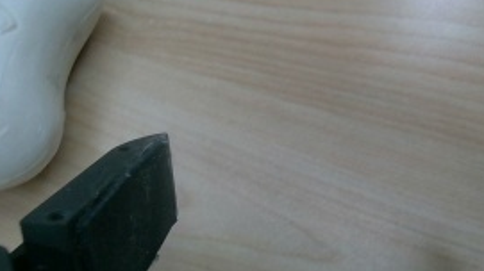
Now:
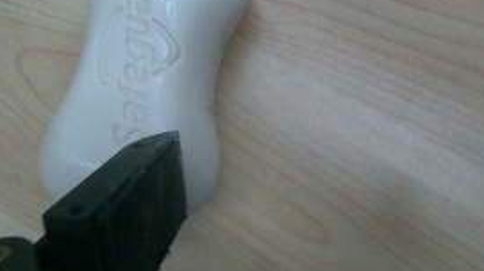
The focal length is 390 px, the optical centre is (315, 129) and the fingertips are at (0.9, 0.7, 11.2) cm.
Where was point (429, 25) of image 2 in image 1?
[279, 15]
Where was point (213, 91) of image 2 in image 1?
[63, 74]
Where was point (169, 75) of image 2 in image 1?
[1, 41]
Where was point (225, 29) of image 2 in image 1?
[74, 19]
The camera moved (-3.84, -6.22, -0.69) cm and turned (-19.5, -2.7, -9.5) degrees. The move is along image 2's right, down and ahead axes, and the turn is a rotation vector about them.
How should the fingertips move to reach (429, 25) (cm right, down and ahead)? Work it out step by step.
Match in image 1: (279, 15)
Lens distortion: small
With the camera's turn undone = (279, 15) rotated by (19.5, 2.7, 9.5) degrees = (328, -155)
Parallax in y = -155 - 25 = -180 px
Pixels from centre = -155 - 129 = -284 px
Depth = (focal length * move down - pixels from centre * move ahead) / parallax = (390 * (-6.22) - (-284) * (-0.69)) / (-180) = (-2425.8 - 195.96) / (-180) = -2621.76 / (-180) = 14.6 cm
Right of the camera = (x - centre x) * depth / focal length = (429 - 315) * 14.6 / 390 = 4.3 cm
Down from the camera = (y - centre y) * depth / focal length = (25 - 129) * 14.6 / 390 = -3.9 cm
Offset = (right, down, depth) - fingertips = (4.3, -3.9, 14.6) - (0.9, 0.7, 11.2) = (3.4, -4.6, 3.4) cm
Is that point where the fingertips would close? no
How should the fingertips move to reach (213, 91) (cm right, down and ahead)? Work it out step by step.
Match in image 1: (63, 74)
Lens distortion: small
With the camera's turn undone = (63, 74) rotated by (19.5, 2.7, 9.5) degrees = (82, -116)
Parallax in y = -116 - 91 = -207 px
Pixels from centre = -116 - 129 = -245 px
Depth = (focal length * move down - pixels from centre * move ahead) / parallax = (390 * (-6.22) - (-245) * (-0.69)) / (-207) = (-2425.8 - 169.05) / (-207) = -2594.85 / (-207) = 12.5 cm
Right of the camera = (x - centre x) * depth / focal length = (213 - 315) * 12.5 / 390 = -3.3 cm
Down from the camera = (y - centre y) * depth / focal length = (91 - 129) * 12.5 / 390 = -1.2 cm
Offset = (right, down, depth) - fingertips = (-3.3, -1.2, 12.5) - (0.9, 0.7, 11.2) = (-4.2, -1.9, 1.3) cm
Is that point where the fingertips would close? no
